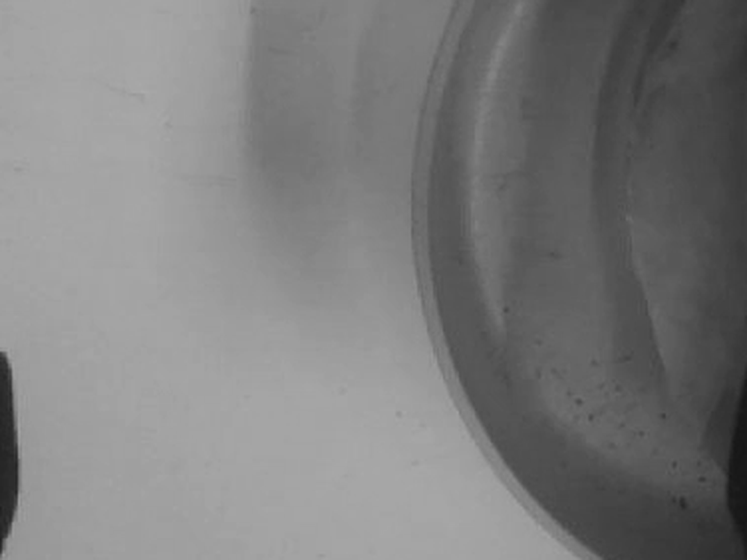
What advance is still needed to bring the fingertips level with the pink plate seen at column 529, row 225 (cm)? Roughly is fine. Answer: 10
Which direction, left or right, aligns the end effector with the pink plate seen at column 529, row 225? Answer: right
